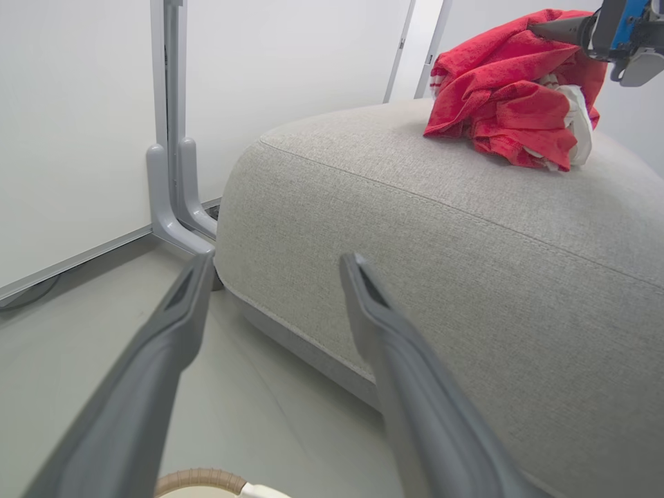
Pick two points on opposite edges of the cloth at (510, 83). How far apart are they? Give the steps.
Actual size ≈ 17.5 cm
Opposite edges: (431, 73), (597, 94)
Apparent size = √((597 - 431)² + (94 - 73)²) = 167 px
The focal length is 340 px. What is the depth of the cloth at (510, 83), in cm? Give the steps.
Depth = focal length · actual size / apparent size = 340 · 17.5 / 167 = 35.6 cm
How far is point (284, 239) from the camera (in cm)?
39.9
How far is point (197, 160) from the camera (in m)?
0.73
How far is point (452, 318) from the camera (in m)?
0.31
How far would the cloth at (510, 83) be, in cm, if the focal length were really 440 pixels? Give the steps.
Depth = focal length · actual size / apparent size = 440 · 17.5 / 167 = 46.1 cm
